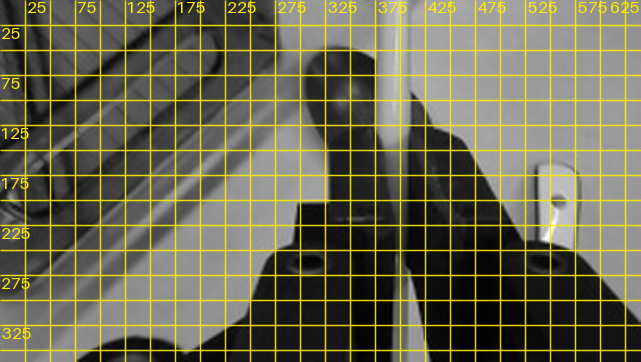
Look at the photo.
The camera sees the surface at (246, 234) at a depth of 224 mm.
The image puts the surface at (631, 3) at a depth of 254 mm.
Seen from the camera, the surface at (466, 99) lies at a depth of 240 mm.
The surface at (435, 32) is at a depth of 250 mm.
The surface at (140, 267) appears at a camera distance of 220 mm.
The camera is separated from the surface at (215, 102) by 226 mm.
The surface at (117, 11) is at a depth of 252 mm.
